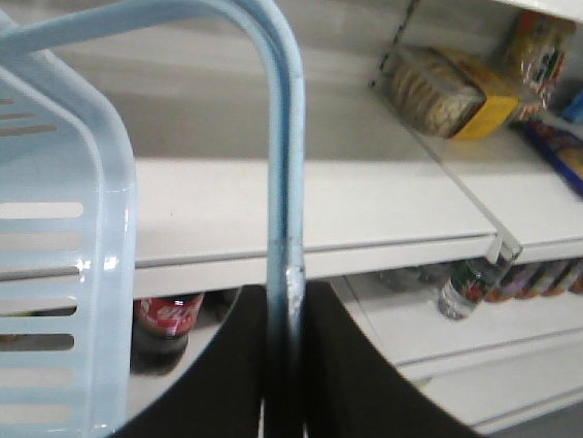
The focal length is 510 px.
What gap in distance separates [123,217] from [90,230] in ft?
0.060

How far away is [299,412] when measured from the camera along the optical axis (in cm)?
10.2

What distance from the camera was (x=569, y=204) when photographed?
788 millimetres

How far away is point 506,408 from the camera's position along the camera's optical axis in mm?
1198

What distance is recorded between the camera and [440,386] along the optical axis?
1.163 m

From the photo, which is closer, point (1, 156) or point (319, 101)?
point (1, 156)

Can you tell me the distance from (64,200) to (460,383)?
111.2 cm

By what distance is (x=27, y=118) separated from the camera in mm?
255

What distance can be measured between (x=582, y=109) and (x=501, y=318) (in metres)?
0.451

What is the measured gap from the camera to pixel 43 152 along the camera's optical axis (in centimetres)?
27.0

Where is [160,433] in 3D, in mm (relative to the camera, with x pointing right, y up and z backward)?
(-16, -26, -64)

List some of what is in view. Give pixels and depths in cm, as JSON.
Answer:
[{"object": "basket handle", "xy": [282, 171], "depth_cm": 11.7}]

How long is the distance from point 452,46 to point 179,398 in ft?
2.990

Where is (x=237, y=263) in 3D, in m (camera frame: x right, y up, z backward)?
(-0.050, -0.041, -0.481)

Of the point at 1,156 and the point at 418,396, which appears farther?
the point at 1,156

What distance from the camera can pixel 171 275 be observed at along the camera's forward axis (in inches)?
17.82

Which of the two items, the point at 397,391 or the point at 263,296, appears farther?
the point at 263,296

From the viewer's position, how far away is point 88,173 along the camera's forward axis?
276mm
